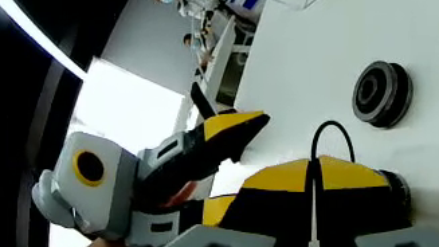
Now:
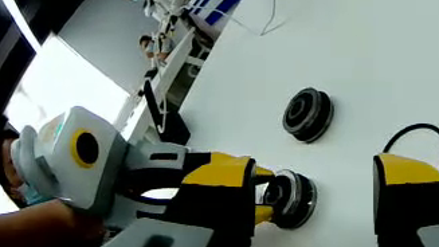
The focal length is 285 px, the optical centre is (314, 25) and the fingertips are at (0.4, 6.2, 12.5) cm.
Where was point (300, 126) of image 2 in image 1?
[377, 111]
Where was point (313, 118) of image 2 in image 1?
[391, 98]
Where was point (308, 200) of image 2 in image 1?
[402, 198]
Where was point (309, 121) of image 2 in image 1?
[387, 102]
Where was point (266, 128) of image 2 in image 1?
[340, 119]
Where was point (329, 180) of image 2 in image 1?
[423, 170]
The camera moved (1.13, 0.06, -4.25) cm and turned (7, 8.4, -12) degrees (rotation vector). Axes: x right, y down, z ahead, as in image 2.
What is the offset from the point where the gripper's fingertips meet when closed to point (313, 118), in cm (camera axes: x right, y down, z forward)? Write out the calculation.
Match in image 1: (391, 98)
Lens distortion: small
Corrected for the turn = (391, 98) rotated by (-7, -8.4, 12) degrees = (329, 145)
Disparity in y = 145 − 118 = 27 px
Pixels from centre = 145 − 25 = 120 px
Depth = (focal length × move down − pixels from centre × move ahead) ÷ disparity = (285 × 0.06 − 120 × (-4.25)) ÷ 27 = (17.1 − (-510)) ÷ 27 = 527.1 ÷ 27 = 19.5 cm
Right of the camera ≈ -0.1 cm
Down from the camera ≈ 6.6 cm
From the fingertips = (right, down, depth) − fingertips = (-0.1, 6.6, 19.5) − (0.4, 6.2, 12.5) = (-0.5, 0.4, 7.0) cm
Between the fingers? no
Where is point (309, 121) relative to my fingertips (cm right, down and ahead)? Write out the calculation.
Match in image 1: (387, 102)
Lens distortion: small
Corrected for the turn = (387, 102) rotated by (-7, -8.4, 12) degrees = (325, 148)
Disparity in y = 148 − 121 = 27 px
Pixels from centre = 148 − 25 = 123 px
Depth = (focal length × move down − pixels from centre × move ahead) ÷ disparity = (285 × 0.06 − 123 × (-4.25)) ÷ 27 = (17.1 − (-522.75)) ÷ 27 = 539.85 ÷ 27 = 20.0 cm
Right of the camera ≈ -0.4 cm
Down from the camera ≈ 7.0 cm
From the fingertips = (right, down, depth) − fingertips = (-0.4, 7.0, 20.0) − (0.4, 6.2, 12.5) = (-0.8, 0.8, 7.5) cm
Between the fingers? no
